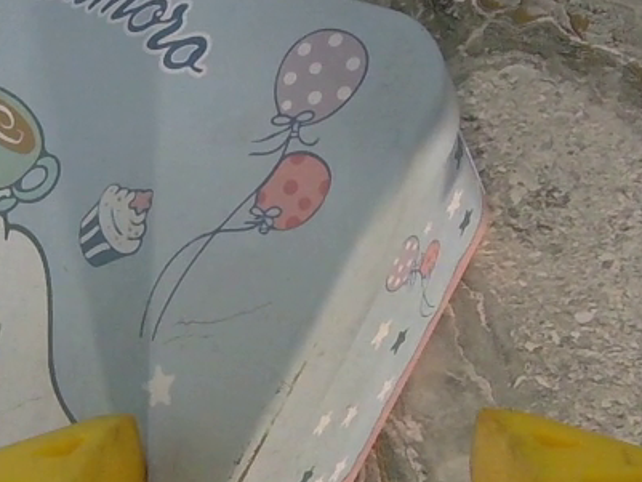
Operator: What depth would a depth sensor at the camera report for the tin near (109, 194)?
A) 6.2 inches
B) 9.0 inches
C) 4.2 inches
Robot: C
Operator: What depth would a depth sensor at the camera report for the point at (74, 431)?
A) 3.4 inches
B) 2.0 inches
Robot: A
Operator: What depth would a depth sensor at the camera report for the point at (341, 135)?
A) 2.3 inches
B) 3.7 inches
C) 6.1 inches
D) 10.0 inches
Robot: B
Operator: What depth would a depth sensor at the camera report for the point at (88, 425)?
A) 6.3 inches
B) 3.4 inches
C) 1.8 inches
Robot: B
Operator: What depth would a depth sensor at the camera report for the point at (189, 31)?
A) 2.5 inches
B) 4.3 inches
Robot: B
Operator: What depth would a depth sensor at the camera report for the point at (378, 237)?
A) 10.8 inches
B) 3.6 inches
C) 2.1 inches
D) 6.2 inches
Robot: B
